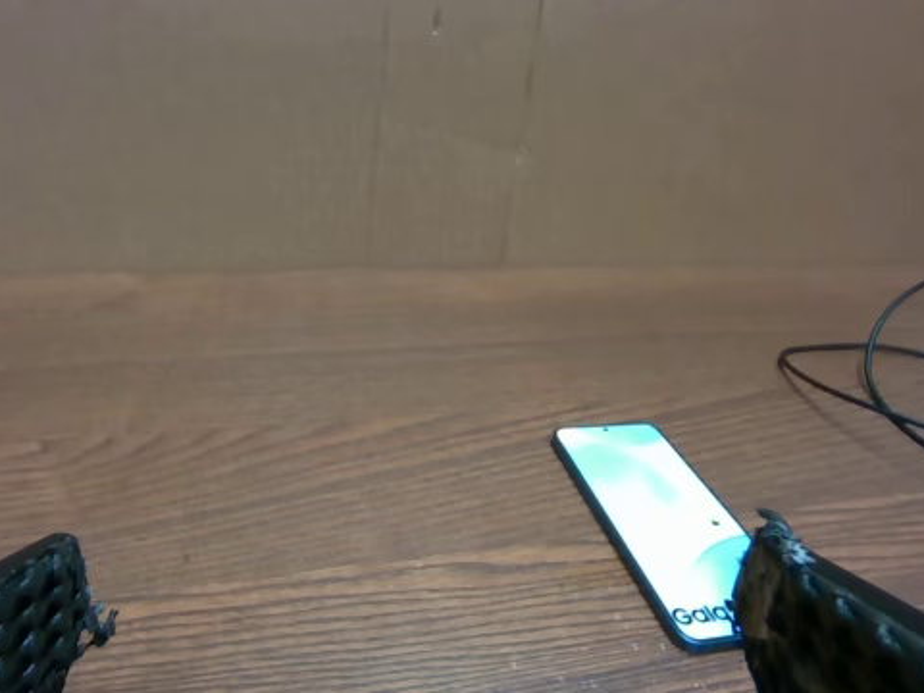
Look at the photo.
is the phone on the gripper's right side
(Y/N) Y
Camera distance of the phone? I'd estimate 33.1 centimetres.
